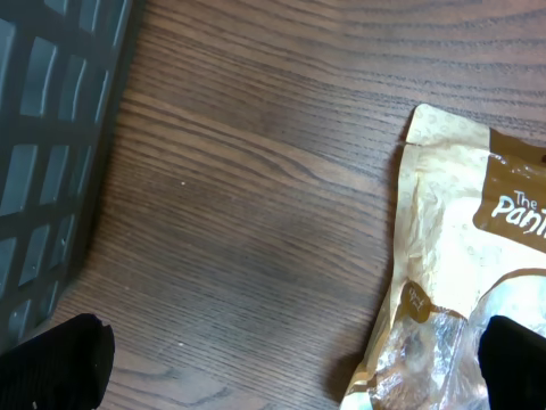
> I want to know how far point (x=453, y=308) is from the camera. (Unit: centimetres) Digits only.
18.9
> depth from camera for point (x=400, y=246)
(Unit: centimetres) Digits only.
21.5
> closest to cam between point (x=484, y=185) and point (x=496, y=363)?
point (x=496, y=363)
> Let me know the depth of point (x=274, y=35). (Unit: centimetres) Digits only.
21.5
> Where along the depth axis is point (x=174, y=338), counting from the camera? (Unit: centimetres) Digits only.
24.3
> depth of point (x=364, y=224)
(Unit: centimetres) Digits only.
22.3
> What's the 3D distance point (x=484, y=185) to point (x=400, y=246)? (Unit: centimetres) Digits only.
5.6
